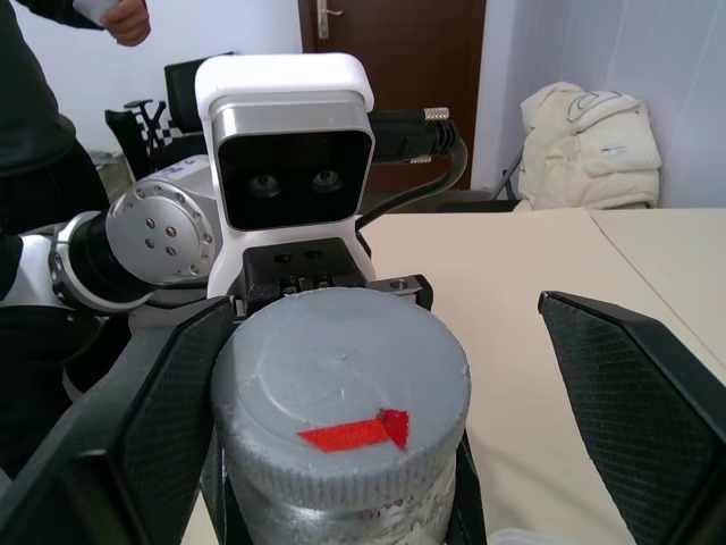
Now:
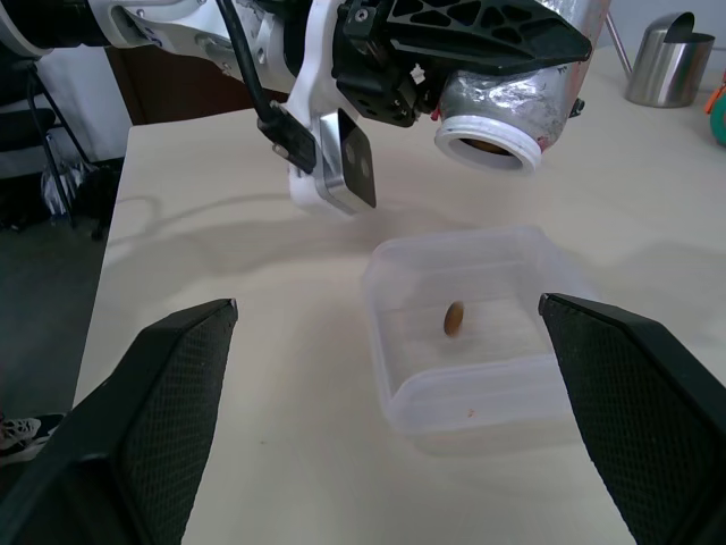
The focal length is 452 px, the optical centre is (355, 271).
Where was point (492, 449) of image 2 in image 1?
out of view
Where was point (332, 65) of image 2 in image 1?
moved
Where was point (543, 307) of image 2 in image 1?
on the gripper
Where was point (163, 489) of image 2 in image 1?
on the gripper
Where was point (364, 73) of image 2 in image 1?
moved
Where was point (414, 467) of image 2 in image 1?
out of view
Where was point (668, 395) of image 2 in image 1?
on the gripper
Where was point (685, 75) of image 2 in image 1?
out of view
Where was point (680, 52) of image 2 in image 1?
out of view
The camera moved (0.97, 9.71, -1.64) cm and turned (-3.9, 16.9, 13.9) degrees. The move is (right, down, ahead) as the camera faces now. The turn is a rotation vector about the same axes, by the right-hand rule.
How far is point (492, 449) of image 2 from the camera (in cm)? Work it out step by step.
Same point in image 1: out of view, so can't triangulate
Depth ≈ 21.6 cm
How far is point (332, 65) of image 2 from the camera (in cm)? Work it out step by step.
Same point in image 1: it moved, so can't triangulate
Depth ≈ 19.0 cm
